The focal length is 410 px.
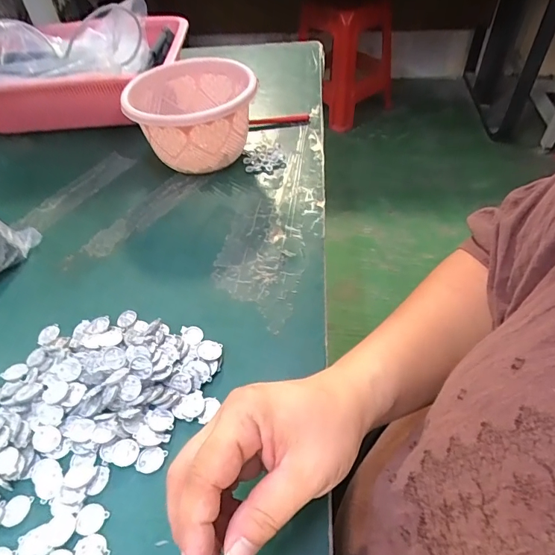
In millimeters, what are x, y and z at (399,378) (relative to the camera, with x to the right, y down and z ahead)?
(73, 60, 248)

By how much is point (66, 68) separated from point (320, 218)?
365mm

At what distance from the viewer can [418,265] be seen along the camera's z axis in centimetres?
137.6

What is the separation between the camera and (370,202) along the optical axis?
155.7 cm

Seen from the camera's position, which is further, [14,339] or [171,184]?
[171,184]

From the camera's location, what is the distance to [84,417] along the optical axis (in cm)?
29.0

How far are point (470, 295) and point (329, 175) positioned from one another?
132.9 centimetres

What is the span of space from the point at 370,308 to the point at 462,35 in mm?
1511

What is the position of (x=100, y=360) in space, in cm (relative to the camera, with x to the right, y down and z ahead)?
(-13.1, 6.1, 30.6)

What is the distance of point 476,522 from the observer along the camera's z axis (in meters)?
0.16

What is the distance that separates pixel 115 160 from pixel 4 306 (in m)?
0.23

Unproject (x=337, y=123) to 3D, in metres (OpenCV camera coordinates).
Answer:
(0.272, -0.698, 1.879)

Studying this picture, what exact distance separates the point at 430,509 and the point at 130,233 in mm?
360

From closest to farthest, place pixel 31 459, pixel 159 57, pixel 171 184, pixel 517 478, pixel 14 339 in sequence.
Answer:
pixel 517 478
pixel 31 459
pixel 14 339
pixel 171 184
pixel 159 57

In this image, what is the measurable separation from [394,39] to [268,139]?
157.8 centimetres

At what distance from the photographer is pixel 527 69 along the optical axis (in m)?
1.82

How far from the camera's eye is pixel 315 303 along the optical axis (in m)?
0.36

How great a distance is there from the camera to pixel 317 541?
243 mm

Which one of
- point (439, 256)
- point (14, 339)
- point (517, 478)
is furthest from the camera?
point (439, 256)

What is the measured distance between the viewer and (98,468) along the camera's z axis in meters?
0.27

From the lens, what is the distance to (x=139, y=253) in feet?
1.35

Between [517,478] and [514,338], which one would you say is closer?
[517,478]
